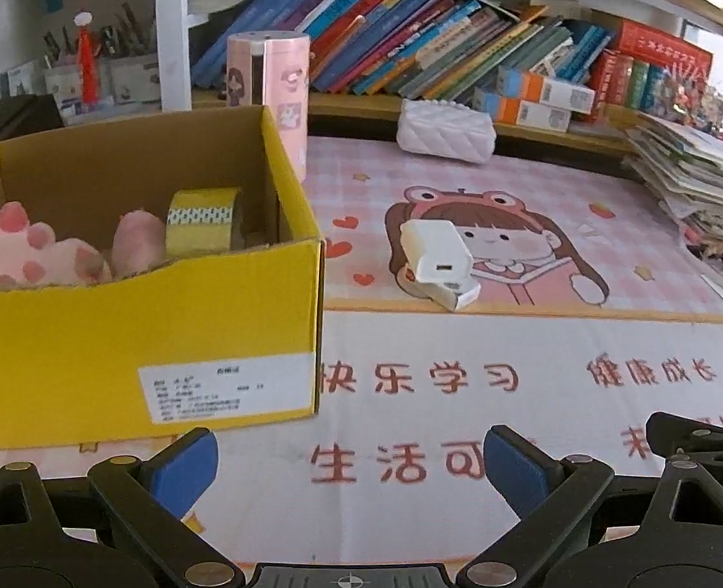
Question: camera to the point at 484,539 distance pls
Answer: 21.3 centimetres

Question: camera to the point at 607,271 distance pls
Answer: 42.7 centimetres

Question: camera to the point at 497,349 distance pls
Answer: 32.6 centimetres

